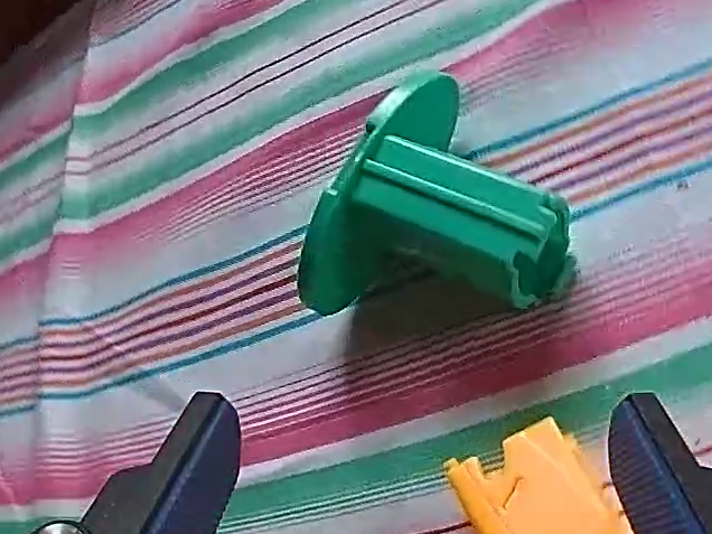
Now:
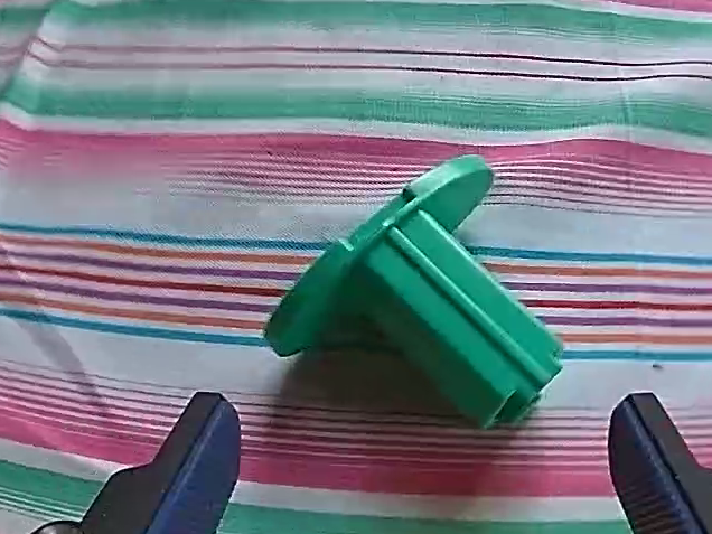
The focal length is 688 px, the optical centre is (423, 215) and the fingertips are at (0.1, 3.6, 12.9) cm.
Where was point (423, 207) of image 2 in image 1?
[390, 132]
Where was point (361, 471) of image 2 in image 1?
[439, 391]
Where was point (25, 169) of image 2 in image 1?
[95, 264]
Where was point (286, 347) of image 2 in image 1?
[327, 308]
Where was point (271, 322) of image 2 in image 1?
[301, 292]
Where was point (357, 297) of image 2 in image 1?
[373, 237]
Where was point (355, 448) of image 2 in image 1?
[428, 372]
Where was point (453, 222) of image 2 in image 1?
[440, 137]
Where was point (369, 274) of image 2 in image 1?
[369, 211]
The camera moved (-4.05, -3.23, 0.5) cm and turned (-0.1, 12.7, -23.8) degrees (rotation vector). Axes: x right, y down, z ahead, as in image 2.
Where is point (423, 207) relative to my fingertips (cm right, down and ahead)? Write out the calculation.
Same point in image 1: (390, 132)
Lens distortion: small
Corrected for the turn = (390, 132) rotated by (0.1, -12.7, 23.8) degrees = (276, 90)
Parallax in x = 276 - 423 = -147 px
Pixels from centre = 276 - 423 = -147 px
Depth = (focal length · move right - pixels from centre · move ahead) / parallax = (688 · (-4.05) - (-147) · 0.5) / (-147) = (-2786.4 - (-73.5)) / (-147) = -2712.9 / (-147) = 18.5 cm
Right of the camera = (x - centre x) · depth / focal length = (423 - 423) · 18.5 / 688 = 0.0 cm
Down from the camera = (y - centre y) · depth / focal length = (207 - 215) · 18.5 / 688 = -0.2 cm
From the fingertips = (right, down, depth) - fingertips = (0.0, -0.2, 18.5) - (0.1, 3.6, 12.9) = (-0.1, -3.8, 5.6) cm
Between the fingers? no
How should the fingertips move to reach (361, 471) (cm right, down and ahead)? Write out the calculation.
Same point in image 1: (439, 391)
Lens distortion: small
Corrected for the turn = (439, 391) rotated by (0.1, -12.7, 23.8) degrees = (214, 354)
Parallax in x = 214 - 361 = -147 px
Pixels from centre = 214 - 423 = -209 px
Depth = (focal length · move right - pixels from centre · move ahead) / parallax = (688 · (-4.05) - (-209) · 0.5) / (-147) = (-2786.4 - (-104.5)) / (-147) = -2681.9 / (-147) = 18.2 cm
Right of the camera ≈ -1.8 cm
Down from the camera ≈ 7.2 cm
From the fingertips = (right, down, depth) - fingertips = (-1.8, 7.2, 18.2) - (0.1, 3.6, 12.9) = (-1.9, 3.6, 5.3) cm
Between the fingers? no
